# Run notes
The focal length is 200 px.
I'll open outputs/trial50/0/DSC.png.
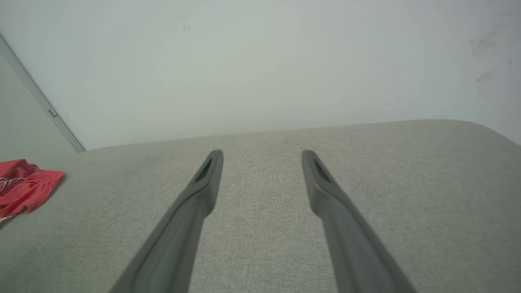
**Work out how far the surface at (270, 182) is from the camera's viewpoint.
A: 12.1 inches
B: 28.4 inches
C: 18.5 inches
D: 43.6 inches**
A

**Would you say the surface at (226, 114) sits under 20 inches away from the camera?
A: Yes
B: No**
B

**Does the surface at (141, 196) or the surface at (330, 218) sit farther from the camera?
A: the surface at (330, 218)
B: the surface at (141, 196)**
B

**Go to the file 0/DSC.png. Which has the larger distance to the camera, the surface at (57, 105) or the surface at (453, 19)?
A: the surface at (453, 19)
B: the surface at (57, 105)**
B

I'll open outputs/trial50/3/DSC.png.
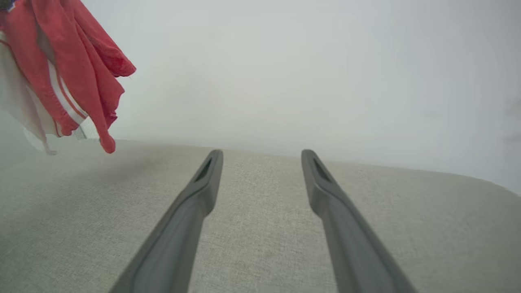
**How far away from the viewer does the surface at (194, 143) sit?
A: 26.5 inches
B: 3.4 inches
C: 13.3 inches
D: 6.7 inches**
A

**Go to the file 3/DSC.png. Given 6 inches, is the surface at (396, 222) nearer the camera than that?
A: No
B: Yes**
A

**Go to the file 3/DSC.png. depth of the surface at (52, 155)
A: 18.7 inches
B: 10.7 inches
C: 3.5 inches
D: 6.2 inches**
A

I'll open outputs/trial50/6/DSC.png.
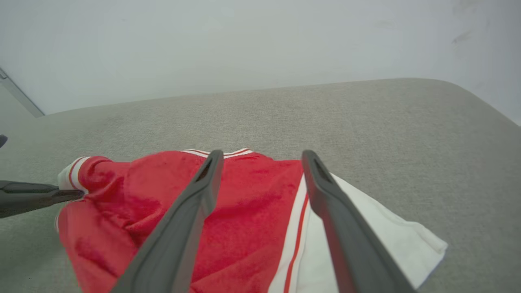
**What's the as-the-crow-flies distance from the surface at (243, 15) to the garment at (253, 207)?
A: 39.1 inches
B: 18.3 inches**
B

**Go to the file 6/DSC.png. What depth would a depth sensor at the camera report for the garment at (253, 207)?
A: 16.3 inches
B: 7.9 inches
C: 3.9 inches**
B

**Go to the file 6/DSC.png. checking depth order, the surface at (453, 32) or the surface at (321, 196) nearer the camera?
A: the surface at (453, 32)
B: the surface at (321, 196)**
B

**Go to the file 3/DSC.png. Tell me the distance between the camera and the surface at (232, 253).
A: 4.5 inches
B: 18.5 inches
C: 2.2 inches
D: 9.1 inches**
D

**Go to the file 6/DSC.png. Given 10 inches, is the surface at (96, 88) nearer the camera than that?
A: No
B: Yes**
A

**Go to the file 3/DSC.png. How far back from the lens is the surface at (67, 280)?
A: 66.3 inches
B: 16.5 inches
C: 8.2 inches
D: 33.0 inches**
C

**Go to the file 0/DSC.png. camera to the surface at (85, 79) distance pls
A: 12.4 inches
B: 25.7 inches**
B

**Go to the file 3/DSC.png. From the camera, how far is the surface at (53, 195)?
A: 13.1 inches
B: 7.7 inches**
A

